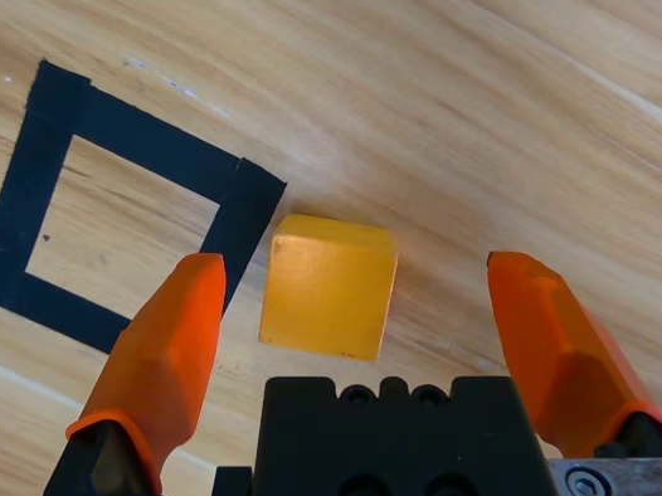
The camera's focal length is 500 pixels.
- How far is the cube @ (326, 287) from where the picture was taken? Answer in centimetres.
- 15.8 centimetres.
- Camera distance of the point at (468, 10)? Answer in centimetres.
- About 17.1 centimetres from the camera.
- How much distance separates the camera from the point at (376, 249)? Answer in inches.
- The point at (376, 249) sits about 6.1 inches away.
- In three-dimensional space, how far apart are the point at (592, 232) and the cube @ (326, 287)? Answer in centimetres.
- That's roughly 10.8 centimetres.
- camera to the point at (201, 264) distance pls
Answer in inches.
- Roughly 5.2 inches.
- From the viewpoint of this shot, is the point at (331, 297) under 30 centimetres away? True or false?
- true
